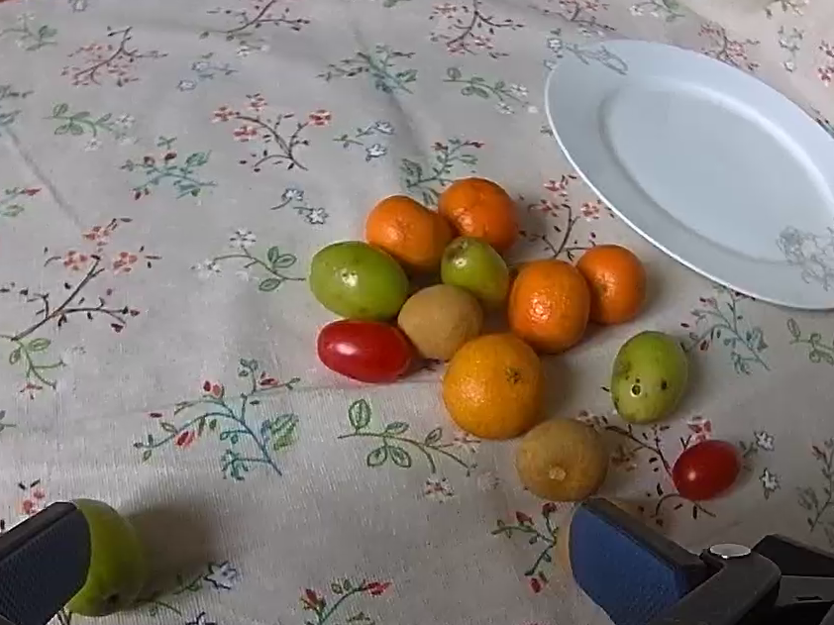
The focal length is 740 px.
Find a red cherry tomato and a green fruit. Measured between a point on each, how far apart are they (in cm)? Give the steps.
Red cherry tomato: at (361, 349), depth ≈ 24.2 cm
Green fruit: at (356, 277), depth ≈ 25.1 cm
Difference across the image ≈ 2.4 cm
Depth difference = 25.1 - 24.2 = 0.9 cm
Total distance = sqrt(difference across the image^2 + depth difference^2) = sqrt(2.4^2 + 0.9^2) = 2.6 cm
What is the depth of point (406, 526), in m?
0.218
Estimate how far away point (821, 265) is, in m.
0.298
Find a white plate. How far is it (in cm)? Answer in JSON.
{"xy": [702, 156], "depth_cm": 34.7}
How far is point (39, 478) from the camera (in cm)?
21.6
